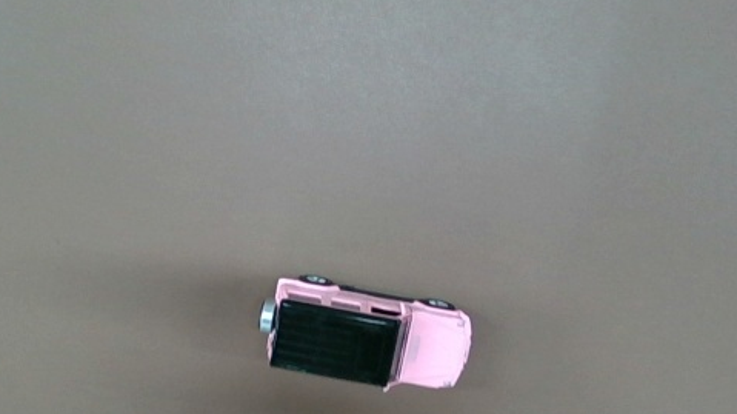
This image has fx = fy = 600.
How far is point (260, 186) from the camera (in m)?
0.376
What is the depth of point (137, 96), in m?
0.367
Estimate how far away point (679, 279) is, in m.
0.379
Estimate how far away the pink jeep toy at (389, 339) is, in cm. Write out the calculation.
Actual size ≈ 12.9 cm
Edge pixels: (260, 315), (467, 355)
Size in the image = √((467 - 260)² + (355 - 315)²) = 211 px
Depth = focal length · actual size / size in the image = 600 · 12.9 / 211 = 36.7 cm
